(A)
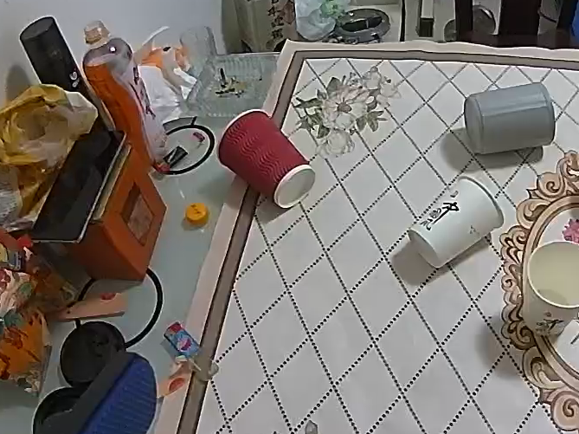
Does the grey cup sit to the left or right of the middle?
right
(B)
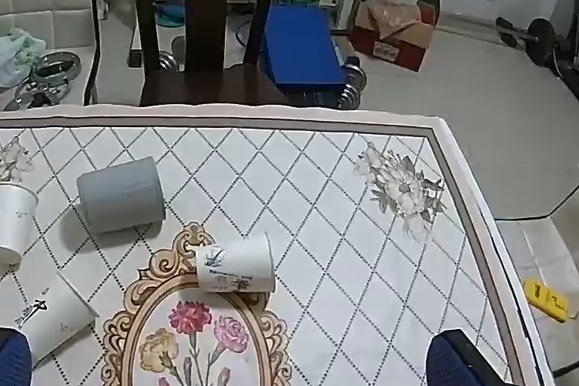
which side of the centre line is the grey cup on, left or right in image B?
left
